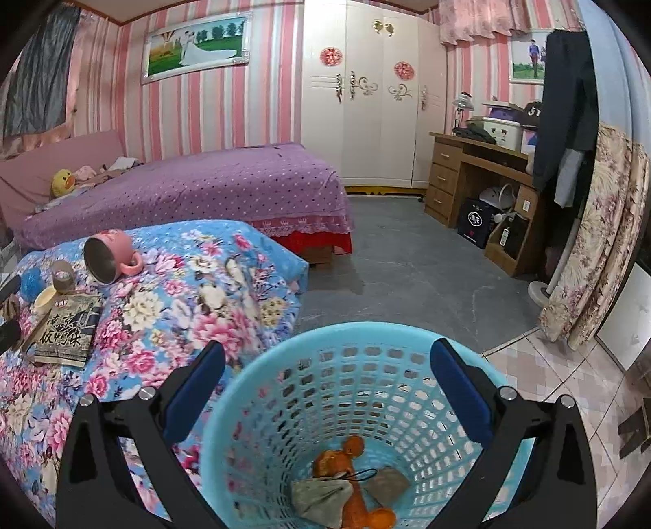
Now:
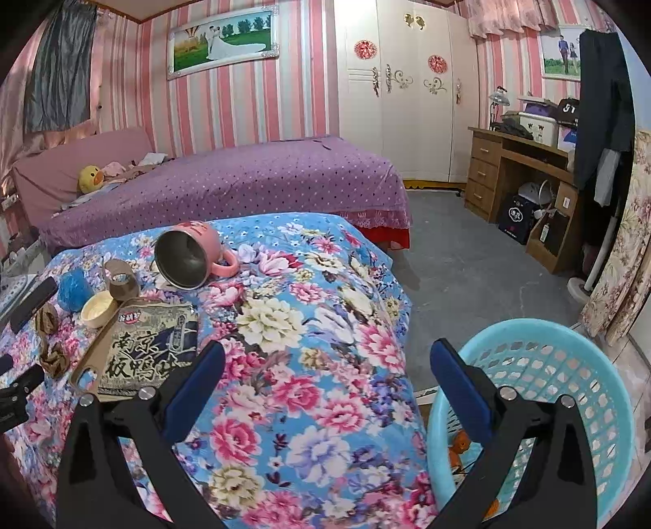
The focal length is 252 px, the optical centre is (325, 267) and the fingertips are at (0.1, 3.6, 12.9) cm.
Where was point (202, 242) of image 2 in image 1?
[112, 247]
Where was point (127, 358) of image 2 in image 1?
[53, 330]
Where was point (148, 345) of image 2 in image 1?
[68, 323]
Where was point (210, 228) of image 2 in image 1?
[129, 235]
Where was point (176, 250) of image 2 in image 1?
[96, 253]
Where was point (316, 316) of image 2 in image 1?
[171, 306]
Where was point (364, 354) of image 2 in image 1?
[191, 338]
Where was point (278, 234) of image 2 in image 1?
[178, 239]
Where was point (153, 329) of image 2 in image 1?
[73, 312]
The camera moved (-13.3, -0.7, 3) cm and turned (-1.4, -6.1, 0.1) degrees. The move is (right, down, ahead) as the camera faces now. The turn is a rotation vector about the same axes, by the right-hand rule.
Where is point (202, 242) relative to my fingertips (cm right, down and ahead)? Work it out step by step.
Same point in image 1: (112, 247)
Lens distortion: too large to triangulate
Depth ≈ 25.3 cm
Right of the camera ≈ -13.7 cm
Down from the camera ≈ -2.8 cm
From the fingertips = (right, down, depth) − fingertips = (-13.7, -2.8, 25.3) − (0.1, 3.6, 12.9) = (-13.8, -6.4, 12.4) cm
Is that point where the fingertips would close? no
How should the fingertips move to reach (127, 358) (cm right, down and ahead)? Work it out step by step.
Same point in image 1: (53, 330)
Lens distortion: too large to triangulate
Depth ≈ 15.7 cm
Right of the camera ≈ -17.4 cm
Down from the camera ≈ 7.9 cm
From the fingertips = (right, down, depth) − fingertips = (-17.4, 7.9, 15.7) − (0.1, 3.6, 12.9) = (-17.5, 4.3, 2.8) cm
Is that point where the fingertips would close? no
